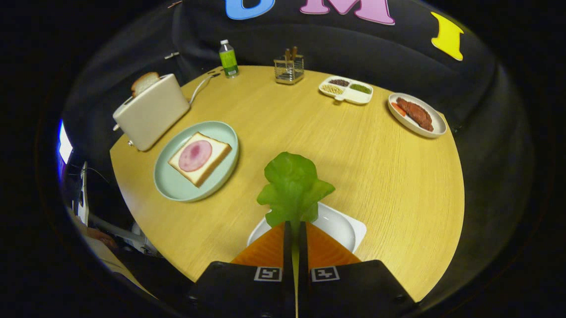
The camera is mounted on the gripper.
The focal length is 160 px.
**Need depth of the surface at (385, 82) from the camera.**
486mm

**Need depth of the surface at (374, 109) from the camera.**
367mm

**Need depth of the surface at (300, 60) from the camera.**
456mm

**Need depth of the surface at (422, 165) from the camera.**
246mm

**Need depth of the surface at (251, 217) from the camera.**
241mm

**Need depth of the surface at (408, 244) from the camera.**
163mm

